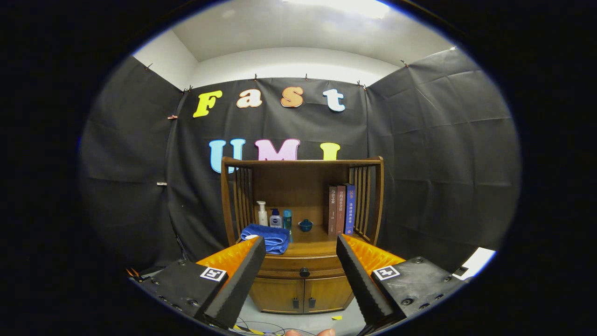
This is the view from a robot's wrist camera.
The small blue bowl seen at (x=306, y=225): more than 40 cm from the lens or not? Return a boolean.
true

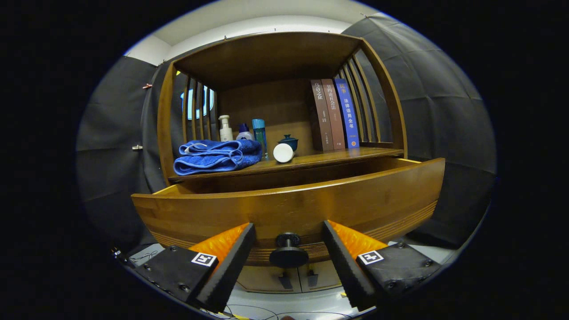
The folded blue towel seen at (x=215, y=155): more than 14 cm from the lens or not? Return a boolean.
true

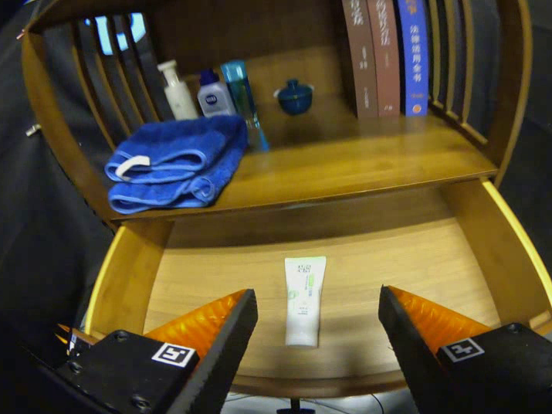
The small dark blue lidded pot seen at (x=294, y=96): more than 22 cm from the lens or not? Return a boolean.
true

